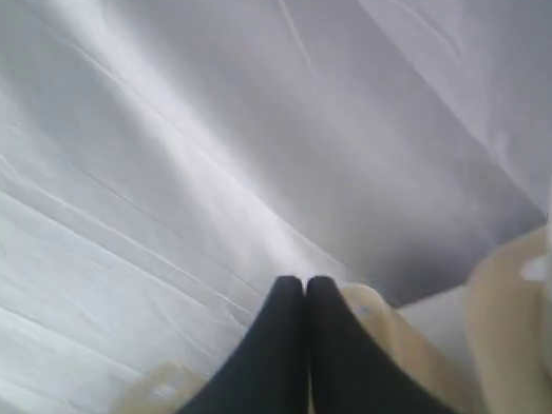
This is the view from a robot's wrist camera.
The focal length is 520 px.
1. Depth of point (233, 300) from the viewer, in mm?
799
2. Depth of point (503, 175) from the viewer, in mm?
570
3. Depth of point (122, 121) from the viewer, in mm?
583
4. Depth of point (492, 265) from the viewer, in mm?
450
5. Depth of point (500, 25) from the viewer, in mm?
452
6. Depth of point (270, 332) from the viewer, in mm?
87
